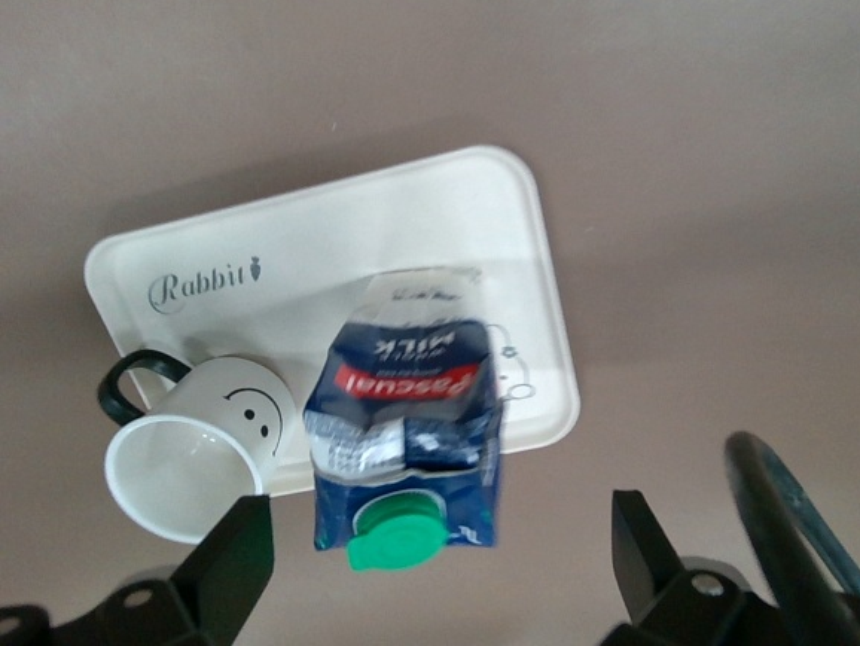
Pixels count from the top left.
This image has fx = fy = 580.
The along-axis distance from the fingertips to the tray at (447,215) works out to 213mm.
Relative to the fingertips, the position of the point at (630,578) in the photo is lower.
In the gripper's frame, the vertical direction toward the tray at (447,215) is up.
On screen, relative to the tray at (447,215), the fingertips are lower.
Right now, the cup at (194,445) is 295mm from the gripper tips.
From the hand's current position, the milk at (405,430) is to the left.
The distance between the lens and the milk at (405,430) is 218mm.
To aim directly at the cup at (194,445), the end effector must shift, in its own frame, down.
